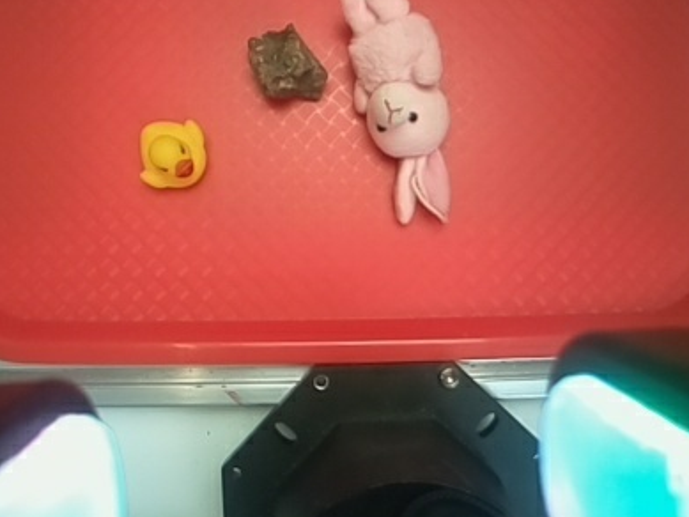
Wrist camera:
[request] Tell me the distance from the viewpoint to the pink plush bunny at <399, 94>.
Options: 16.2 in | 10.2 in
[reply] 10.2 in
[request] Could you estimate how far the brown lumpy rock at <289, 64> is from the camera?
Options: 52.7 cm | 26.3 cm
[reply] 26.3 cm
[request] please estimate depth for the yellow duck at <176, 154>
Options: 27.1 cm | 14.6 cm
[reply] 27.1 cm
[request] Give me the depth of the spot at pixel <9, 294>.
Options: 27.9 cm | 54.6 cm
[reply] 27.9 cm
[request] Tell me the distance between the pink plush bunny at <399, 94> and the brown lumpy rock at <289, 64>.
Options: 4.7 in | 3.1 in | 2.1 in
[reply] 2.1 in
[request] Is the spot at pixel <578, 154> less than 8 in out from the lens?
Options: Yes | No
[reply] No
